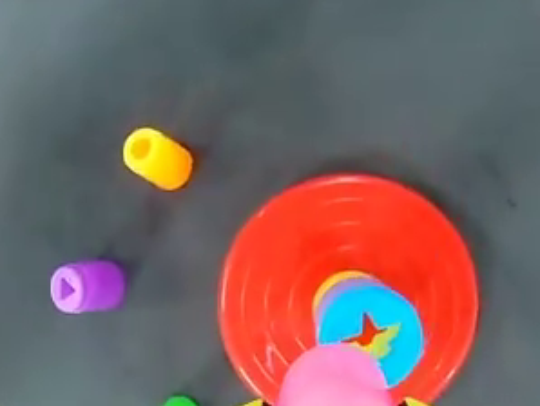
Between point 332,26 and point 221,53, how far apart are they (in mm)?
86

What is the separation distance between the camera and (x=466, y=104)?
24.9 cm

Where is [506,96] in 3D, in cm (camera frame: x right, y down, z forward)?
(17.3, -8.9, 24.5)

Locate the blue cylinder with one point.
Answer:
(370,330)

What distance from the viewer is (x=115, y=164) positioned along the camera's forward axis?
285 millimetres

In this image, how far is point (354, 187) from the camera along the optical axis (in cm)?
23.5

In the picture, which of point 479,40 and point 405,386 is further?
point 479,40

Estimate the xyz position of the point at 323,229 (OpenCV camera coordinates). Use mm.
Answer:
(32, 16, 232)

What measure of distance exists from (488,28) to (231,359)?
31.8 centimetres

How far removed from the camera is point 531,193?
0.23 metres

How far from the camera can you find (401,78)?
25.9 cm

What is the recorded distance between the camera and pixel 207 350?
252 mm

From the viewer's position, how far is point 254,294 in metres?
0.23

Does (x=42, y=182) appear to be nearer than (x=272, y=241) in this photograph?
No

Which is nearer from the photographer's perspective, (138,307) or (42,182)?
(138,307)

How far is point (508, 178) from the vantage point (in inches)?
9.29

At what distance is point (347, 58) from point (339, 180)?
99 mm

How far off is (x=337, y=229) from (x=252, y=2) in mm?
201
